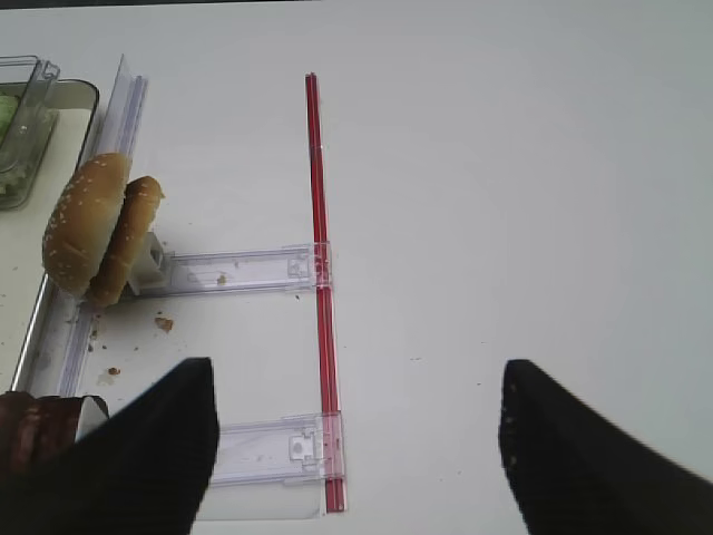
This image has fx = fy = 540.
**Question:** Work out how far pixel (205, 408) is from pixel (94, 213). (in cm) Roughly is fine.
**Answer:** ~23cm

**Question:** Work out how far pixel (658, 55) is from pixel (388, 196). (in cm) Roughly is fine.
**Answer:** ~34cm

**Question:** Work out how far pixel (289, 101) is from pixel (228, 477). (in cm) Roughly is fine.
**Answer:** ~34cm

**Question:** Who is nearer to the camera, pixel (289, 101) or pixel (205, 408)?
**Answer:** Pixel (205, 408)

